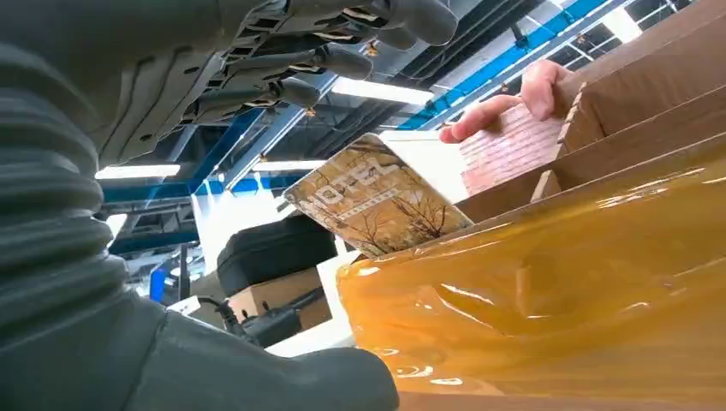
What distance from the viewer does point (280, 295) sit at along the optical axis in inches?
29.58

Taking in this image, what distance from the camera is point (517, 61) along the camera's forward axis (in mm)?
3931

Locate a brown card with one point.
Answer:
[377, 201]

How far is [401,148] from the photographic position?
0.55 meters

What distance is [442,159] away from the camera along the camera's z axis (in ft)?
1.97
